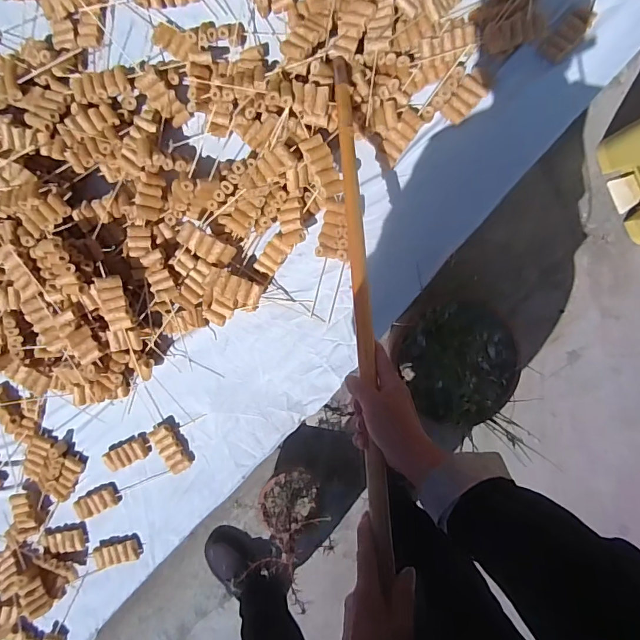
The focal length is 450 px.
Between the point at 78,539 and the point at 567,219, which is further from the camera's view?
the point at 567,219

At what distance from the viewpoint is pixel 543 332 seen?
1114mm

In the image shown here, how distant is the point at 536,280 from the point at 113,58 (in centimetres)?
101.4

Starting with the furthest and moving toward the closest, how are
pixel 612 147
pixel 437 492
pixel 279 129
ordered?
pixel 612 147
pixel 279 129
pixel 437 492

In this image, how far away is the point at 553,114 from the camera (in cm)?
74.0

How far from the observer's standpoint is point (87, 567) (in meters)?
0.91

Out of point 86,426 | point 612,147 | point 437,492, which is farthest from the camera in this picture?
point 612,147

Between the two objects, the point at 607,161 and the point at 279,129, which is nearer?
the point at 279,129

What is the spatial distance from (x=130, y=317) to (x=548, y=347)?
0.96 m

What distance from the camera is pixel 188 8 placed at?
30.89 inches

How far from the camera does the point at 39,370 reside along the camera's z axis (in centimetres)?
82.3

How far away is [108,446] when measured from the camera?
89.6 centimetres

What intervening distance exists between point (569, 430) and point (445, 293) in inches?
18.19

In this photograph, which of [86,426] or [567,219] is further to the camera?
[567,219]

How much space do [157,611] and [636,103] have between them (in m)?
1.66

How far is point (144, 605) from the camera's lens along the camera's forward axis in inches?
41.96

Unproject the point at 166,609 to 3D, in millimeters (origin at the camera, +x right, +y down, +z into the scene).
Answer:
(-373, 703, 1085)

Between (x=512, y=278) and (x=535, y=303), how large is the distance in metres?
0.09

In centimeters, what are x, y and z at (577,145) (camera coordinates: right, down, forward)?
(62.4, -42.2, 108.2)

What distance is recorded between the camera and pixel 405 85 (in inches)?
29.39

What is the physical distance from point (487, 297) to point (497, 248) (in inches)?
4.64

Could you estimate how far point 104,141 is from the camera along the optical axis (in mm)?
763

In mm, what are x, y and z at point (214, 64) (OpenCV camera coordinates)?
(-183, -443, 775)
